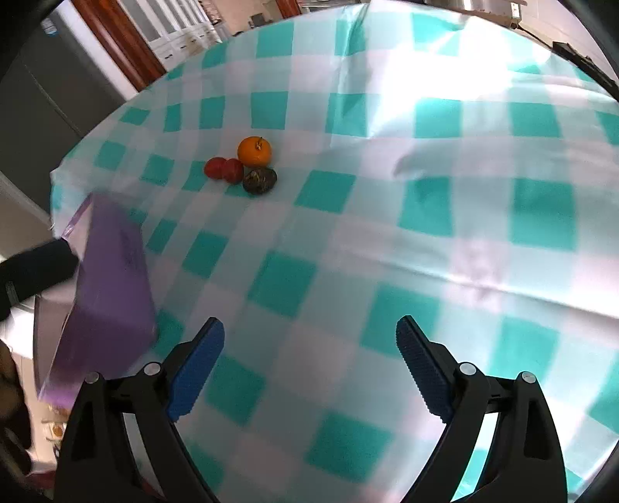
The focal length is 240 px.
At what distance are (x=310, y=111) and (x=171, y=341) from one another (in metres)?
0.325

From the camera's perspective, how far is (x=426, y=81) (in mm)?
184

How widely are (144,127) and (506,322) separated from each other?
61.1cm

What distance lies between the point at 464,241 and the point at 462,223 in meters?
0.015

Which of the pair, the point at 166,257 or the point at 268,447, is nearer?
the point at 268,447

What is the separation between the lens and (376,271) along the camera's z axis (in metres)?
0.196

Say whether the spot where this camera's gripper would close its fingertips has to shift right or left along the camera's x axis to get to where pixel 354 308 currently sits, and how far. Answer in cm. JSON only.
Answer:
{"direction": "right", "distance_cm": 3.5}

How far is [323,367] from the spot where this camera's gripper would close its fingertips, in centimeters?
6.9

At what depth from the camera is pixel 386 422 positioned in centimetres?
14.0

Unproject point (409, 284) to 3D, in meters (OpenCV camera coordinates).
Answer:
(0.082, 0.024, 0.183)

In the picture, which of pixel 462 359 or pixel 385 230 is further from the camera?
pixel 385 230

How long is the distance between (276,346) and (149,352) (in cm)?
17.5

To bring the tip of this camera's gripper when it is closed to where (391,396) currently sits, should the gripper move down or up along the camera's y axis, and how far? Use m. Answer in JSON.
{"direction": "down", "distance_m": 0.069}

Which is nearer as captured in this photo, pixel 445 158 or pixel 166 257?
pixel 445 158

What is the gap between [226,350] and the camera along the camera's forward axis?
0.202 meters

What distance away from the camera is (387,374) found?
0.517ft

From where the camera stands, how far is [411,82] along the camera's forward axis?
0.627 ft

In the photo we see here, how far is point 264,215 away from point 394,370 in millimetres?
203

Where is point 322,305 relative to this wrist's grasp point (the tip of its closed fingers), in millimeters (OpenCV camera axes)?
(10, 6, 68)

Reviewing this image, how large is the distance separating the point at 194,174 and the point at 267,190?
166 millimetres

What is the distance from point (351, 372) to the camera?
0.545 ft

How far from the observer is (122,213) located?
0.296 m

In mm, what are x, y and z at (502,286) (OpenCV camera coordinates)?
(149, 24, 138)

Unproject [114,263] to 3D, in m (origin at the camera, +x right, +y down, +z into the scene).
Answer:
(-0.235, 0.010, 0.215)

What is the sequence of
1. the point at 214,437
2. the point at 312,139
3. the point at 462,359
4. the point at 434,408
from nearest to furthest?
the point at 434,408 < the point at 462,359 < the point at 214,437 < the point at 312,139

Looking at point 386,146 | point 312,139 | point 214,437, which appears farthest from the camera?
point 312,139

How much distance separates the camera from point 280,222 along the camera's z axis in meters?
0.249
